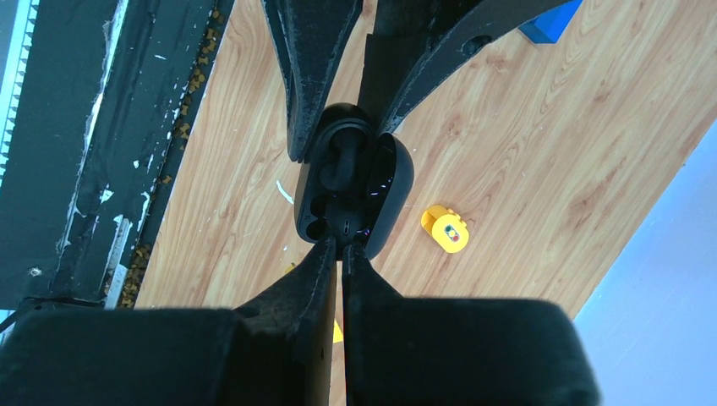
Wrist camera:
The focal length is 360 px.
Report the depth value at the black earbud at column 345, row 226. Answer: Roughly 144 millimetres.
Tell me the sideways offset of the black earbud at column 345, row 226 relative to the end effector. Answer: 2 millimetres to the right or so.
